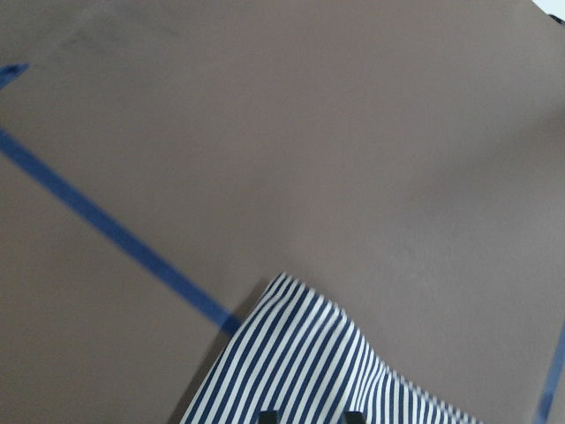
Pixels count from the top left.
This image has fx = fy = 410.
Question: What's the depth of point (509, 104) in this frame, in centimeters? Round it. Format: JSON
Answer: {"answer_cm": 35}

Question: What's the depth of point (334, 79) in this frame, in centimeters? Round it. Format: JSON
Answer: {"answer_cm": 30}

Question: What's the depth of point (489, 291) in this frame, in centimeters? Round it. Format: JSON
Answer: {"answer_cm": 29}

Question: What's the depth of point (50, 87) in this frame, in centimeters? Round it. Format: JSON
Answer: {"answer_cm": 24}

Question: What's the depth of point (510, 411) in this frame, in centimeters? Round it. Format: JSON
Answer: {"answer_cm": 27}

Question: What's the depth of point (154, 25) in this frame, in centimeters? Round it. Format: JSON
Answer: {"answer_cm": 27}

